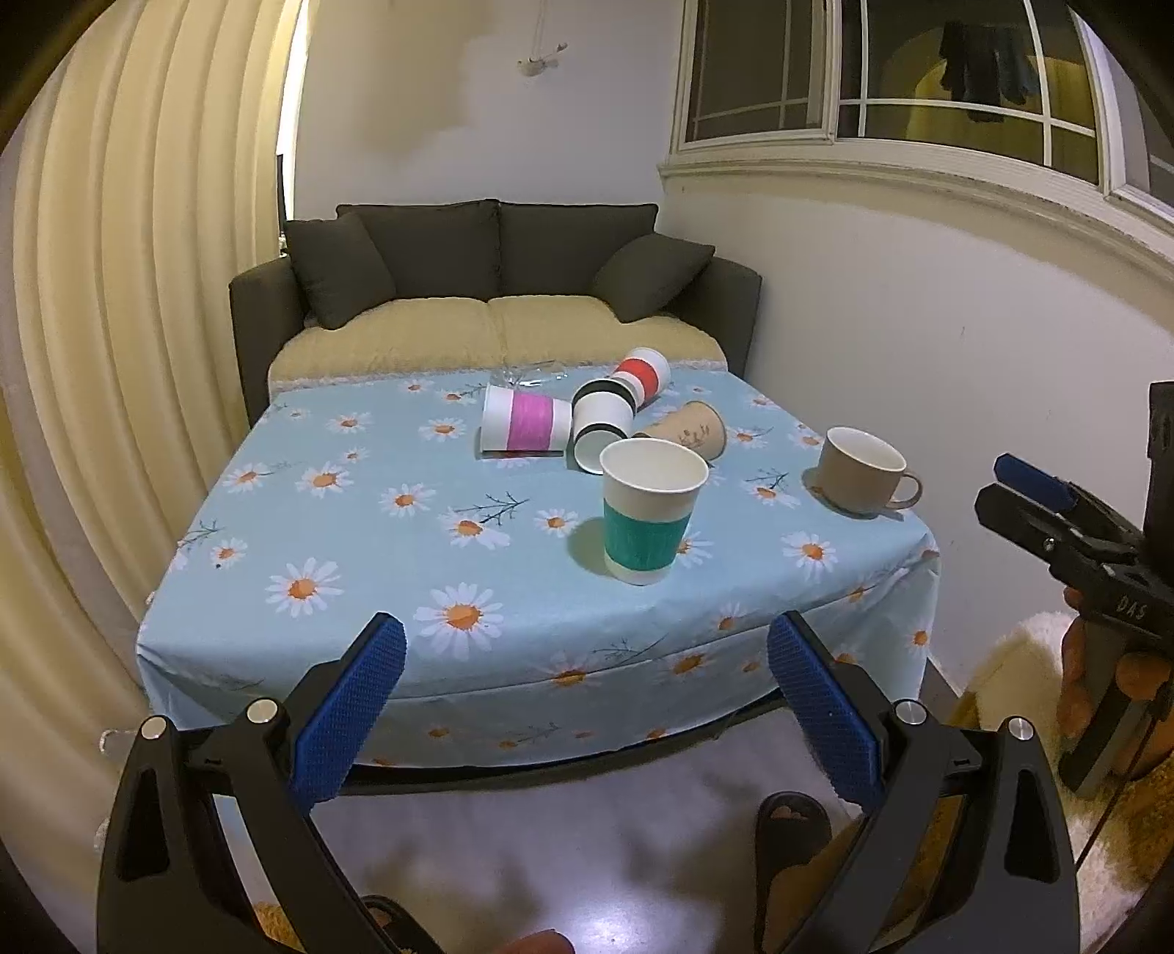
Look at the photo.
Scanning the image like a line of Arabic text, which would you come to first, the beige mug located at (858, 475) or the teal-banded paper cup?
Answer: The beige mug
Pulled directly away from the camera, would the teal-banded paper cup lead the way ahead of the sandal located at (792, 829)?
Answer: No
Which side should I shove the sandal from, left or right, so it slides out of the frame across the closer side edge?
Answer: Left
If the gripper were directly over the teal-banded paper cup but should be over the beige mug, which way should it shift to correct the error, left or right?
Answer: Right
